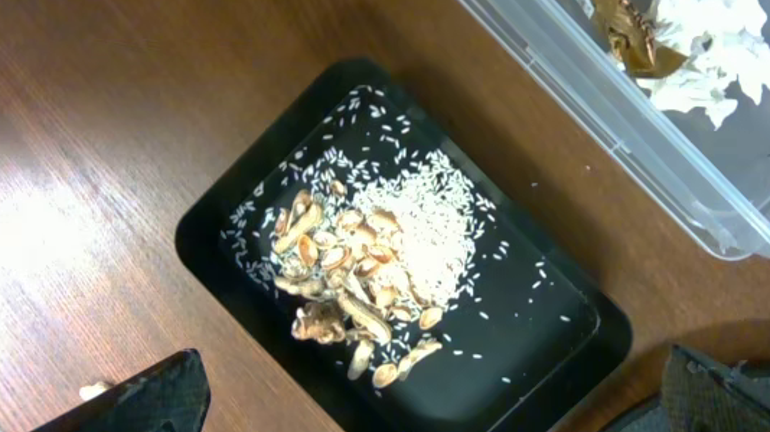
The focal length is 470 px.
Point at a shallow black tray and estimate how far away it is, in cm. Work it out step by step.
Pixel: (452, 416)
Endpoints: (257, 142), (543, 431)
Apparent size = sqrt((543 - 257)^2 + (431 - 142)^2) = 407 px
True size: about 27.4 cm
Depth = focal length * true size / apparent size = 470 * 27.4 / 407 = 31.6 cm
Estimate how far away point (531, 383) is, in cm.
34.0
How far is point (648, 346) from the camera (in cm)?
33.7
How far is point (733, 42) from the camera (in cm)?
29.9
